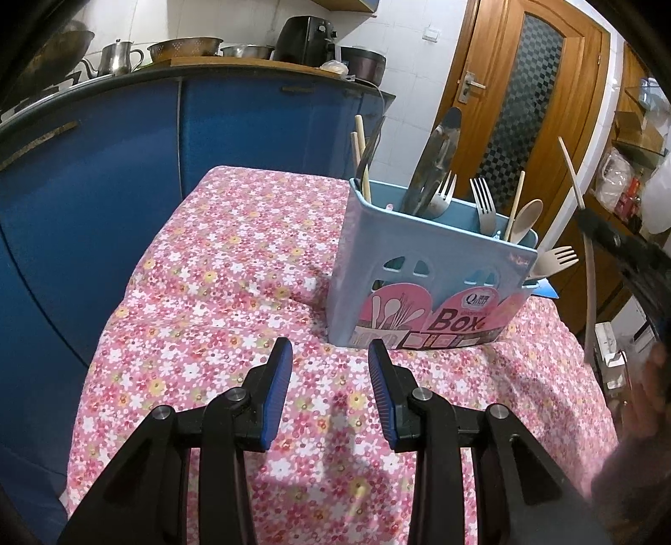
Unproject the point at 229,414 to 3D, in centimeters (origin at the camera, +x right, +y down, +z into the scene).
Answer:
(-3.2, 4.3, 6.5)

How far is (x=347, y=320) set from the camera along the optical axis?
0.19 m

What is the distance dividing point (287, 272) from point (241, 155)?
1.558 ft

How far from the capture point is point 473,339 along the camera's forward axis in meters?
0.21

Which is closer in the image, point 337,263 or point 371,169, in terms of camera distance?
point 337,263

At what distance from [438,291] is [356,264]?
60 millimetres

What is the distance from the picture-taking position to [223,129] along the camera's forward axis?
0.47m

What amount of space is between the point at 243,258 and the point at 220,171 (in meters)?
0.24

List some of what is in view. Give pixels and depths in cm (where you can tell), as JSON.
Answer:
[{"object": "chopstick", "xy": [571, 172]}, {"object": "wooden door", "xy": [525, 104]}, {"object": "beige fork", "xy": [554, 258], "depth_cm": 18.3}, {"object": "floral tablecloth", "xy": [234, 269], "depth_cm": 22.4}, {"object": "beige spoon", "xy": [528, 218], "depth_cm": 20.0}, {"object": "kettle", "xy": [120, 58]}]

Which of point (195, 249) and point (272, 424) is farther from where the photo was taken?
point (195, 249)

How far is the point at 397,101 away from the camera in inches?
47.73

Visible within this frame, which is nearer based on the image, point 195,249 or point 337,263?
point 337,263

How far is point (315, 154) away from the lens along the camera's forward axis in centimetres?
88.3

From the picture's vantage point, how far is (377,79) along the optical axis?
3.500 ft

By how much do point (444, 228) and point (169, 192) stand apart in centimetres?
51.1

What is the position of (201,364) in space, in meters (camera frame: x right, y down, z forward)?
(-0.093, 0.063, 0.156)

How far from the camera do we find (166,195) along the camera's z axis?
42.5 cm

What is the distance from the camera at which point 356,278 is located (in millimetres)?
165
